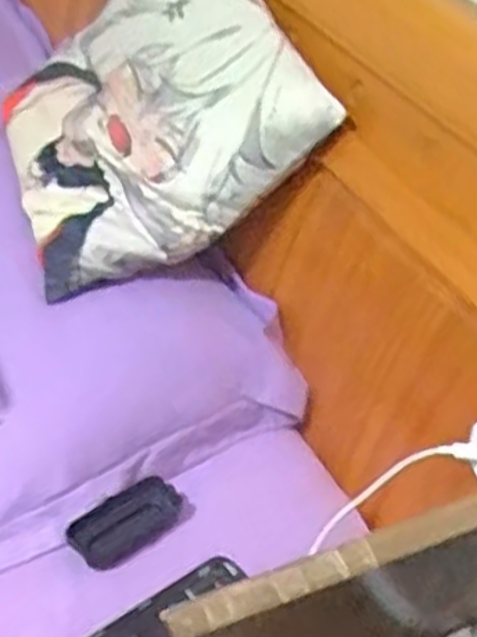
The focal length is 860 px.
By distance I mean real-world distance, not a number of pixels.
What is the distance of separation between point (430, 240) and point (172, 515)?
0.35m

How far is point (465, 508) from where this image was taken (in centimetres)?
37.9

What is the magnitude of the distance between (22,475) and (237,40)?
46.1 cm

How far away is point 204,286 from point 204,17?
0.867 feet

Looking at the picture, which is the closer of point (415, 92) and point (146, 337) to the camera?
point (415, 92)

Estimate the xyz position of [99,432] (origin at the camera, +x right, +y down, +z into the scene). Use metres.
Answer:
(-0.141, 0.115, 0.858)

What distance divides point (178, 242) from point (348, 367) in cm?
21.7

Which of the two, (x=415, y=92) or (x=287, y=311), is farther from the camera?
(x=287, y=311)

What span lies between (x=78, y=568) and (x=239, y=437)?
0.22 meters

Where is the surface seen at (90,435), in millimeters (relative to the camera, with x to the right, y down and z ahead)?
(-149, 117, 853)

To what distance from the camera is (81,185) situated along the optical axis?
940mm

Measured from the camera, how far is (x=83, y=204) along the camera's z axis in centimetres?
93.0

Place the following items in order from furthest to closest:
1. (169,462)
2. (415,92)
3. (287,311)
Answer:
(287,311), (169,462), (415,92)

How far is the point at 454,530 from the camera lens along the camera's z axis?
372 mm

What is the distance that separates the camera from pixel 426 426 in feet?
2.50

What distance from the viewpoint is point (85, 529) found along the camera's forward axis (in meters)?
0.80

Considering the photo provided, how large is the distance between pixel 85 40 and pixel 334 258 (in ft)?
1.28

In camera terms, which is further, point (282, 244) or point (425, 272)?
point (282, 244)

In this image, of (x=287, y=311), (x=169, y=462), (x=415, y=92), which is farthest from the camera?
(x=287, y=311)

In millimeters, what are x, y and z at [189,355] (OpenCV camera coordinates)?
(-52, 40, 903)

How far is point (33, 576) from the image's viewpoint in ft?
2.51

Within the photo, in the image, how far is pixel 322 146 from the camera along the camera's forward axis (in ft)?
2.69

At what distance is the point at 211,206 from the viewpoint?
867 mm
